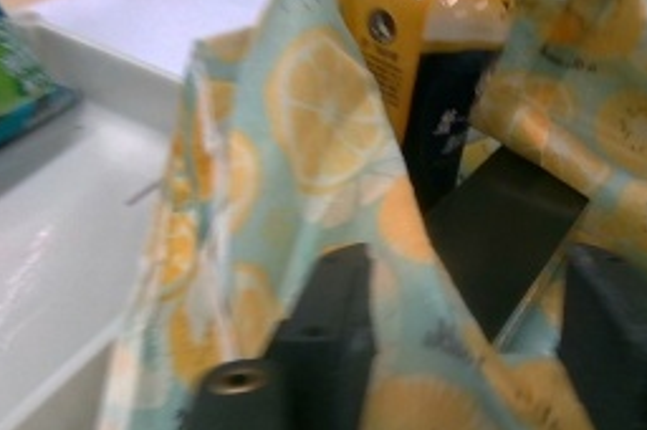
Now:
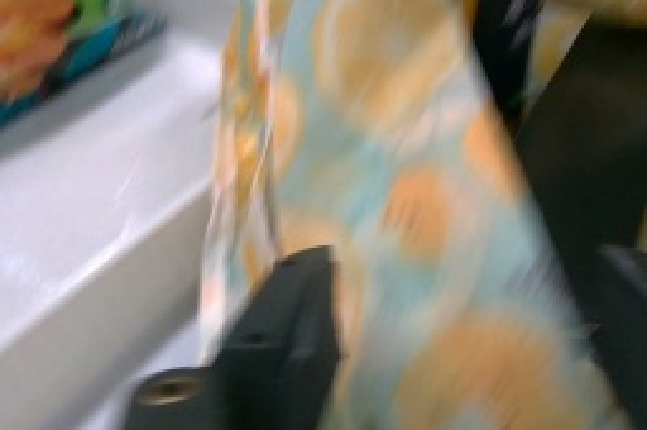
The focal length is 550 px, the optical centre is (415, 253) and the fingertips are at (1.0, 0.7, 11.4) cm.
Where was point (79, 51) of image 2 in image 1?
out of view
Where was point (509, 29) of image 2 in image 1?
[442, 136]
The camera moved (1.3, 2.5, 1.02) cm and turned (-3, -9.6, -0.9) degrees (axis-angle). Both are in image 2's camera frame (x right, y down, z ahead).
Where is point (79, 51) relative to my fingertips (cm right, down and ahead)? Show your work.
Same point in image 1: out of view, so can't triangulate
Estimated depth ≈ 25.6 cm
Right of the camera ≈ -15.8 cm
Down from the camera ≈ -9.5 cm
From the fingertips = (right, down, depth) − fingertips = (-15.8, -9.5, 25.6) − (1.0, 0.7, 11.4) = (-16.8, -10.2, 14.2) cm
Between the fingers? no
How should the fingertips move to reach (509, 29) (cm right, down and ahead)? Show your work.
Same point in image 1: (442, 136)
Lens distortion: small
Without the rotation = (442, 136) rotated by (3, 9.6, 0.9) degrees = (539, 104)
Parallax in y = 104 − 29 = 75 px
Pixels from centre = 104 − 253 = -149 px
Depth = (focal length × move down − pixels from centre × move ahead) / parallax = (550 × 2.5 − (-149) × 1.02) / 75 = (1375 − (-151.98)) / 75 = 1526.98 / 75 = 20.4 cm
Right of the camera = (x − centre x) × depth / focal length = (509 − 415) × 20.4 / 550 = 3.5 cm
Down from the camera = (y − centre y) × depth / focal length = (29 − 253) × 20.4 / 550 = -8.3 cm
From the fingertips = (right, down, depth) − fingertips = (3.5, -8.3, 20.4) − (1.0, 0.7, 11.4) = (2.5, -9.0, 9.0) cm
Between the fingers? no
